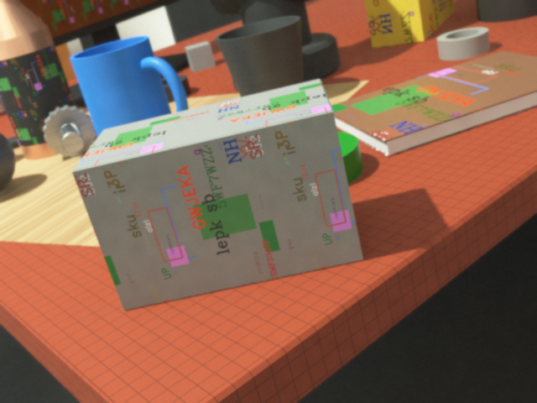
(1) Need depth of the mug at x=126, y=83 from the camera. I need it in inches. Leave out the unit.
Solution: 20.7
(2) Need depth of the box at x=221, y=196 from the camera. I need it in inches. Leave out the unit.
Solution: 12.3
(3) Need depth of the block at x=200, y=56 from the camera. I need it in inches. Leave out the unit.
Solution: 35.3
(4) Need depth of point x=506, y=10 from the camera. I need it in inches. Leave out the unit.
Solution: 28.8
